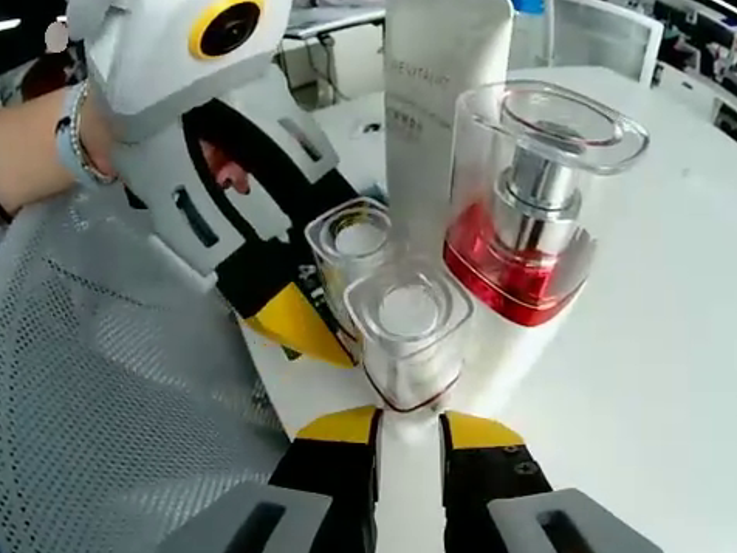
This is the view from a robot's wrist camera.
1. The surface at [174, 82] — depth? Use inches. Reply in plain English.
The surface at [174, 82] appears at a camera distance of 3.1 in.
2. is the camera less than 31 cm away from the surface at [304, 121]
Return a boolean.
True
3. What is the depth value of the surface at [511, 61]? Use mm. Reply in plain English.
Measured from the camera, the surface at [511, 61] is 2212 mm away.
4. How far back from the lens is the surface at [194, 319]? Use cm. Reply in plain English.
The surface at [194, 319] sits 22.9 cm from the camera.
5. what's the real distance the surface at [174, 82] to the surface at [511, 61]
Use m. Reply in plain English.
The real-world distance between the surface at [174, 82] and the surface at [511, 61] is approximately 3.088 m.
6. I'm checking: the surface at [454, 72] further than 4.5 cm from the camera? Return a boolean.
True
